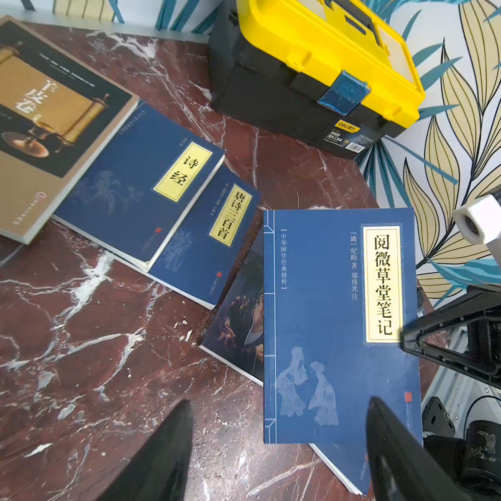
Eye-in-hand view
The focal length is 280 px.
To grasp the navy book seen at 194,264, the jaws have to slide left.
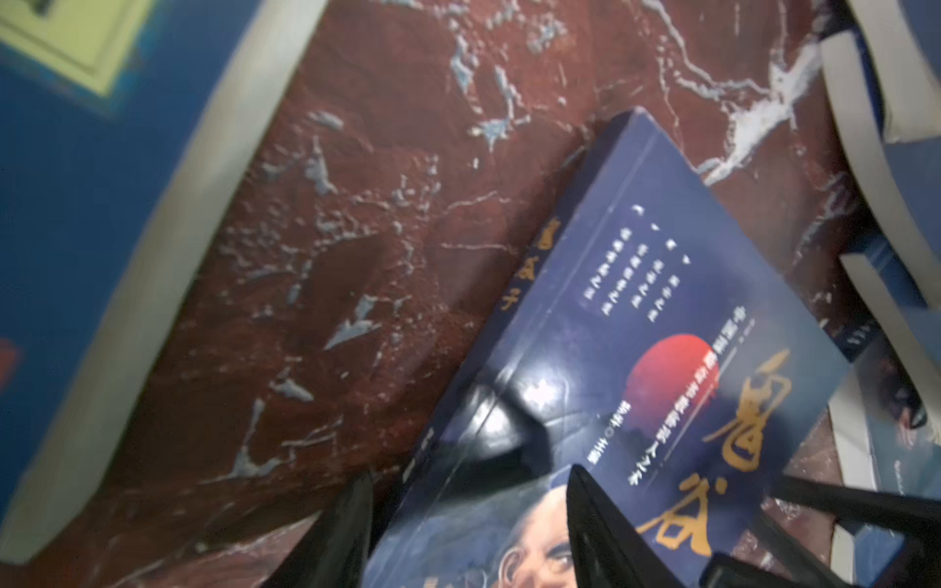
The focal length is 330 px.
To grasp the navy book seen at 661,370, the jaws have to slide right.
